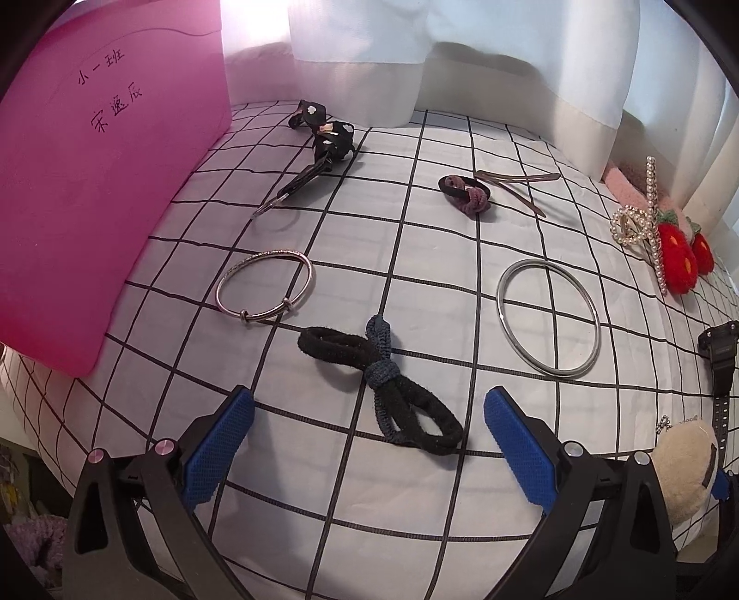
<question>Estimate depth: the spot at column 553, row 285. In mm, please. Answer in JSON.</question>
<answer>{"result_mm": 143}</answer>
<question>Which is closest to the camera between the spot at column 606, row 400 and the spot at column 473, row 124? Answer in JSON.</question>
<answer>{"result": "spot at column 606, row 400"}</answer>
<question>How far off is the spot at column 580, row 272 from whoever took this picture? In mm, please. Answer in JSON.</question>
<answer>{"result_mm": 149}</answer>
